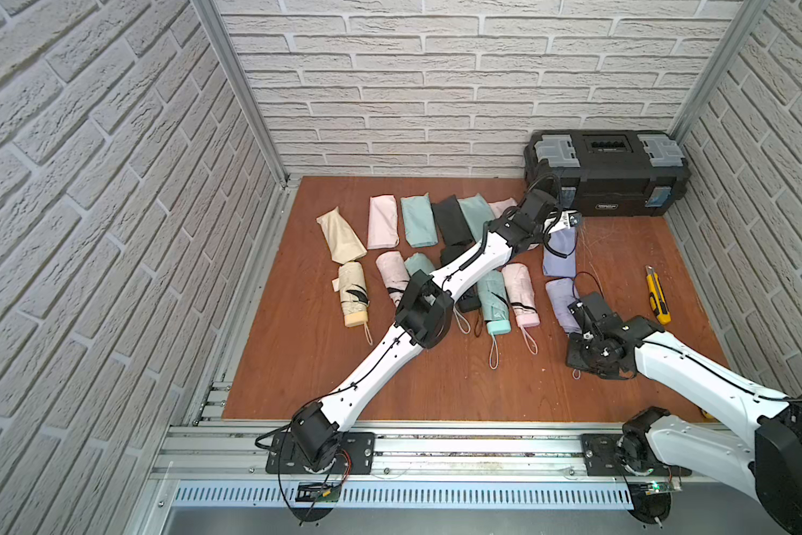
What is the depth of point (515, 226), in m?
0.819
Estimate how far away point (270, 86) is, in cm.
102.8
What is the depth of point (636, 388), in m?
0.845
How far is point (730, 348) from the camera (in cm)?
93.5
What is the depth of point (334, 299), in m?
0.961
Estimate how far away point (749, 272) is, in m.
0.873
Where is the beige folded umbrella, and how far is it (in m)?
(350, 284), 0.947 m
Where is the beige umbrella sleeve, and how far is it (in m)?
(343, 244), 1.040 m
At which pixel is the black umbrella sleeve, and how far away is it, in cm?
(452, 225), 109.8 cm
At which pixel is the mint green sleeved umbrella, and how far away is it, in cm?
(417, 217), 111.7 cm
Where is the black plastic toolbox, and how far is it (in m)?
(627, 172), 1.020 m
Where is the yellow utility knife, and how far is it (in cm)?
(657, 298), 95.5 cm
